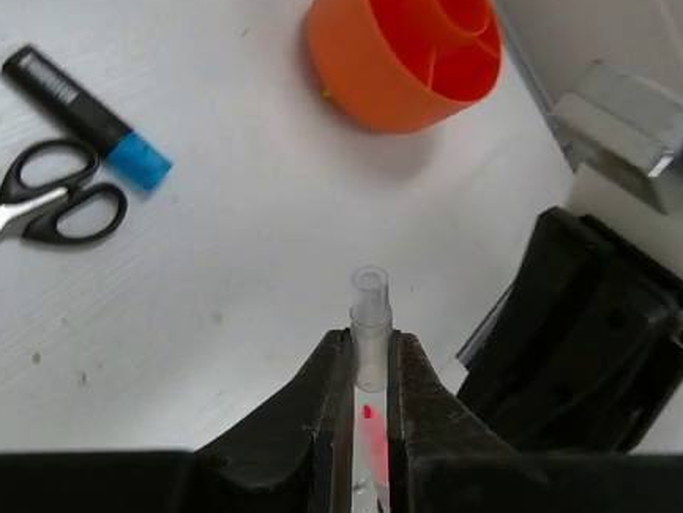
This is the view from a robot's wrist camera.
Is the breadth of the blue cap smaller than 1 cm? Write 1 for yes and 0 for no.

0

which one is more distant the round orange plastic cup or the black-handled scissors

round orange plastic cup

